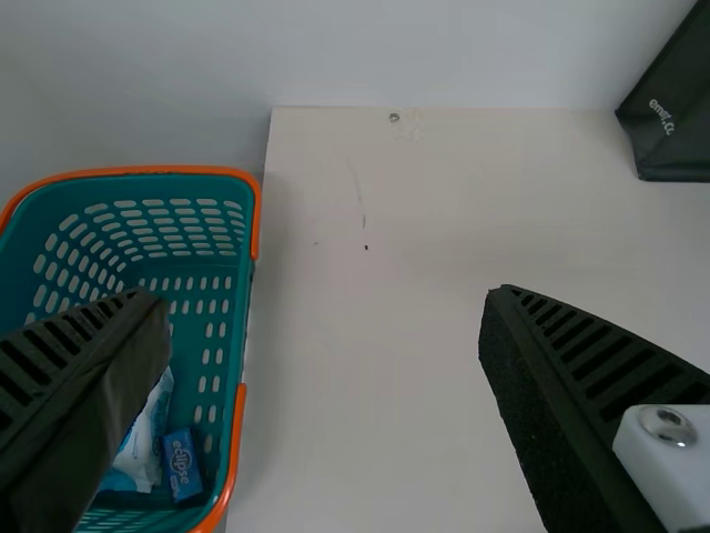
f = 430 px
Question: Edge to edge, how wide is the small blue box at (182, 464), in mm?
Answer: 38 mm

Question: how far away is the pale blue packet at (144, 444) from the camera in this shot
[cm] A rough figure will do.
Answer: 49 cm from the camera.

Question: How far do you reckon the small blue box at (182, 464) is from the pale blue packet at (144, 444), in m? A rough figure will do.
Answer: Around 0.05 m.

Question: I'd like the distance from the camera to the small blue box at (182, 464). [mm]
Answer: The small blue box at (182, 464) sits about 502 mm away.

